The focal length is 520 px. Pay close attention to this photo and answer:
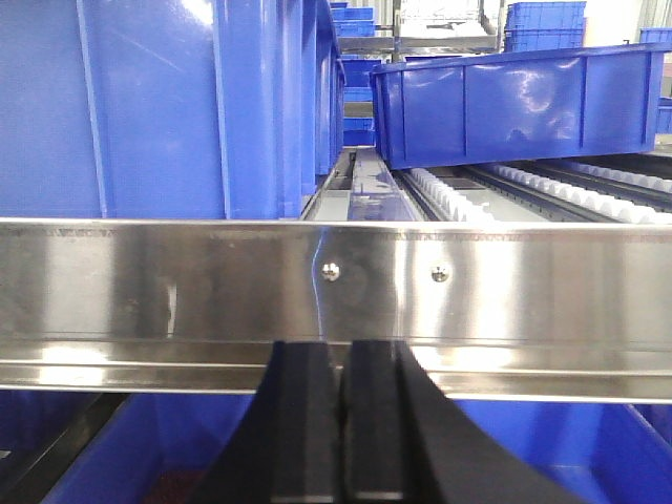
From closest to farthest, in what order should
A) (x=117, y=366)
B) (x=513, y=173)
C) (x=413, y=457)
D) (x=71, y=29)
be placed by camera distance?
(x=413, y=457), (x=71, y=29), (x=117, y=366), (x=513, y=173)

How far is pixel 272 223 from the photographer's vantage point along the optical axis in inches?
10.34

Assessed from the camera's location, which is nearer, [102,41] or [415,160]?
[102,41]

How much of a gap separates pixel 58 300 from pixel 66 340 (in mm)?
23

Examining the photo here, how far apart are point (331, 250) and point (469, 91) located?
2.144ft

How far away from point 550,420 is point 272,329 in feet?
2.272

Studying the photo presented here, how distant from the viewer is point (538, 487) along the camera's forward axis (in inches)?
2.60

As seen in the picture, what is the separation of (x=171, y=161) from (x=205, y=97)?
3.8cm

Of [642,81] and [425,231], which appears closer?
[425,231]

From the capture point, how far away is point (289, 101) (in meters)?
0.286

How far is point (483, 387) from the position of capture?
0.280 metres

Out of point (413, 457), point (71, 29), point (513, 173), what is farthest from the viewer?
point (513, 173)

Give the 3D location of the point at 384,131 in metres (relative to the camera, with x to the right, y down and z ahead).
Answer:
(0.083, -0.174, 0.882)

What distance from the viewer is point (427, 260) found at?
267mm

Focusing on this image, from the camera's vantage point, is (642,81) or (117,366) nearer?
(117,366)

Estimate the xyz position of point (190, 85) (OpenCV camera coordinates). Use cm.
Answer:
(-7.1, -7.4, 25.8)

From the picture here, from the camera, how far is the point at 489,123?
2.783ft

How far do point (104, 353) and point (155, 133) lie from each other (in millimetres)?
122

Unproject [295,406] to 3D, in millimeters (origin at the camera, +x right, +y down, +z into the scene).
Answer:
(-7, 28, 86)

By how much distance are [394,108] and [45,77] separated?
65.3cm

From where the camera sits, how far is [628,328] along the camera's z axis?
273mm

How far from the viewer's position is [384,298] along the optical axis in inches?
10.69

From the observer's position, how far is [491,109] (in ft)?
2.759
